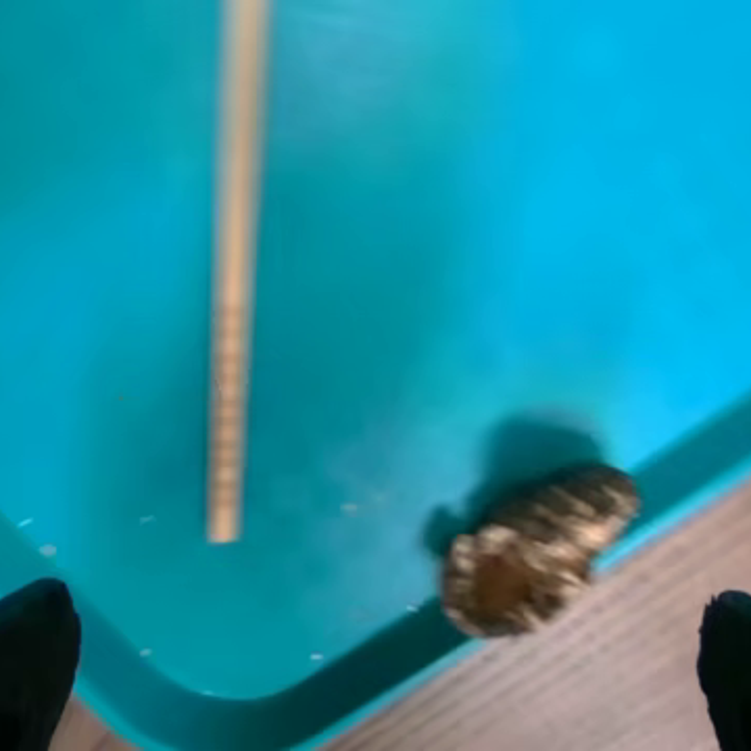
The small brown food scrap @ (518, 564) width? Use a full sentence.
For the small brown food scrap @ (518, 564), the width is 3.4 cm.
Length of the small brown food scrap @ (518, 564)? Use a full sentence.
The actual length of the small brown food scrap @ (518, 564) is close to 6.7 cm.
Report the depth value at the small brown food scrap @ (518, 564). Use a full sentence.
The small brown food scrap @ (518, 564) is at a depth of 19.9 cm.
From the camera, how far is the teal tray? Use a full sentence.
The distance from the camera to the teal tray is 19.3 cm.
